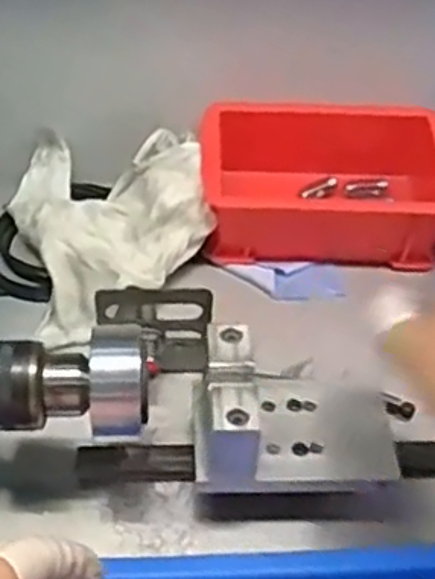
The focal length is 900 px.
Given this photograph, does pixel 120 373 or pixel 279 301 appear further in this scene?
pixel 279 301

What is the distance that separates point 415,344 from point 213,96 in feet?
0.897

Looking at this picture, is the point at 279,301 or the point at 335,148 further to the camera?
the point at 335,148

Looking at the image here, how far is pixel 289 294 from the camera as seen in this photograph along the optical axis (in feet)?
1.769

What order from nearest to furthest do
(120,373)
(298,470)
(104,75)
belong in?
(120,373) < (298,470) < (104,75)

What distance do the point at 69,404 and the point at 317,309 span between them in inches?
7.57

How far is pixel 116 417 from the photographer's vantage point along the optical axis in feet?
1.242

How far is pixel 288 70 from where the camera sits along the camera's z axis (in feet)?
1.917

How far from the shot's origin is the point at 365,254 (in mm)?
550

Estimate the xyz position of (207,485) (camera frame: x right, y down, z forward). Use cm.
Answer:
(-0.5, 9.0, 40.8)

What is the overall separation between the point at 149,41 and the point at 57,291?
0.162 meters

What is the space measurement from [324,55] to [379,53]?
0.035m

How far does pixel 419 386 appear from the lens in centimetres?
35.4

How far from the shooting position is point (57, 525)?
1.386ft

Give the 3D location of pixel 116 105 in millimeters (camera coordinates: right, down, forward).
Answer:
(-65, -117, 575)

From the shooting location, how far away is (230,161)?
0.588 meters

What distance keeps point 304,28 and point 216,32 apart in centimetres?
5.7

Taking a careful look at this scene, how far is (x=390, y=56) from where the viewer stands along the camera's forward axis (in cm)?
58.9

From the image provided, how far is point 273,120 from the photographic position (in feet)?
1.911

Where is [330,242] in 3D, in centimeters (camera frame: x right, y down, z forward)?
(6.8, -2.8, 55.1)

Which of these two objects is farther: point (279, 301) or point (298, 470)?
point (279, 301)

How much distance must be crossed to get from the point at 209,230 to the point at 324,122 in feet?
0.369

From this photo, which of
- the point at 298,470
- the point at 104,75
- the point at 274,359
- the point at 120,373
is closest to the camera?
the point at 120,373
